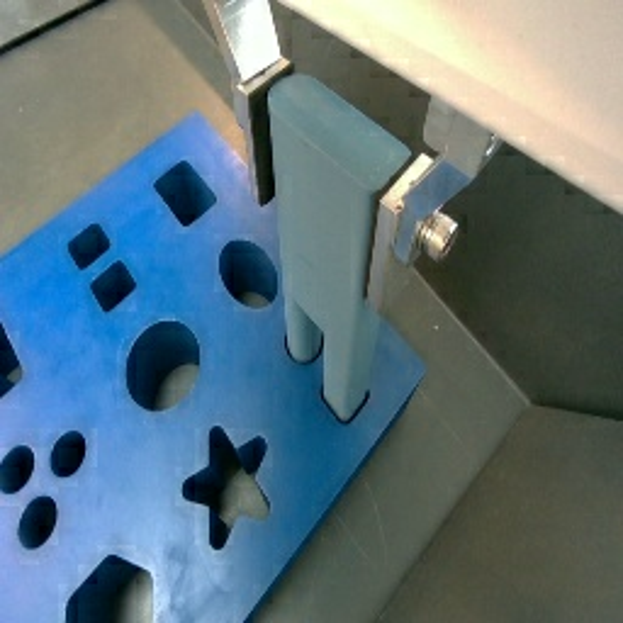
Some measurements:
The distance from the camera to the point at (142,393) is 247 mm.
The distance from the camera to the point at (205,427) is 214 mm.
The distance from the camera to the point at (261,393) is 222 mm.
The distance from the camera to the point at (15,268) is 253 mm.
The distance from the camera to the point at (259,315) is 240 mm.
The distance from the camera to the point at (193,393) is 221 mm.
